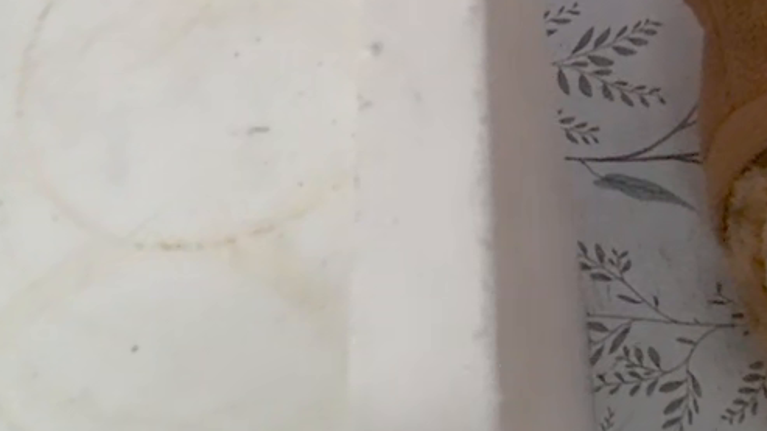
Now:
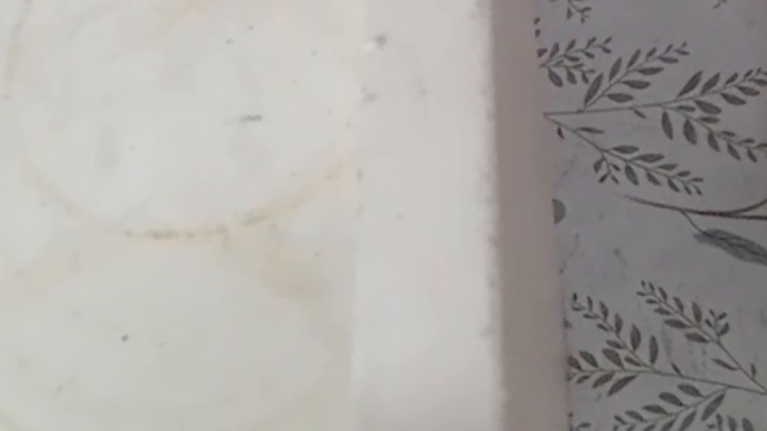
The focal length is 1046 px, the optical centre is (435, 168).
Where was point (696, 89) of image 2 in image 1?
[588, 45]
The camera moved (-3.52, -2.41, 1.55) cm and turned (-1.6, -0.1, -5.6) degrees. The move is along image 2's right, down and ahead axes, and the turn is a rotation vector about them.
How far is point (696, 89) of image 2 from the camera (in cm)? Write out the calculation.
Match in image 1: (588, 45)
Lens distortion: small, but non-square pixels can throw off triangulation
Estimated depth ≈ 42.4 cm
